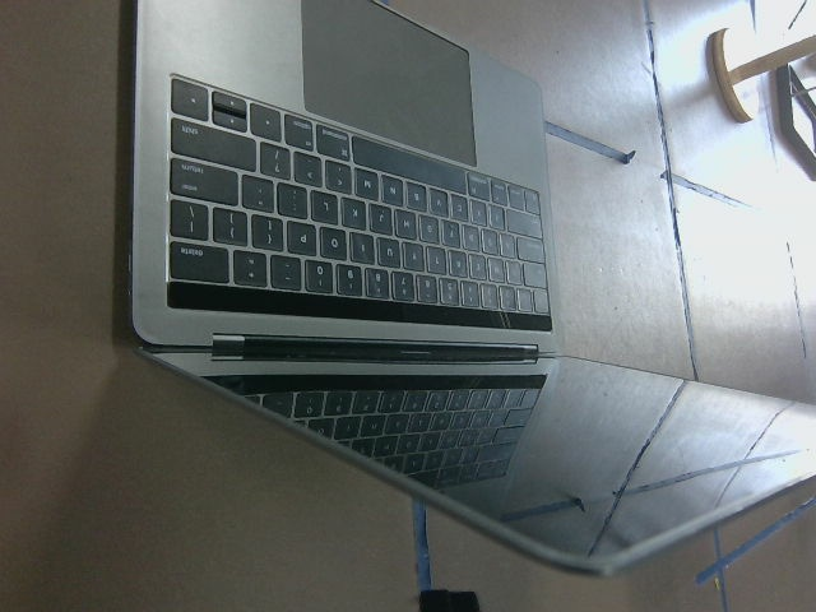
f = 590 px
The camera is 259 mm above the work surface.
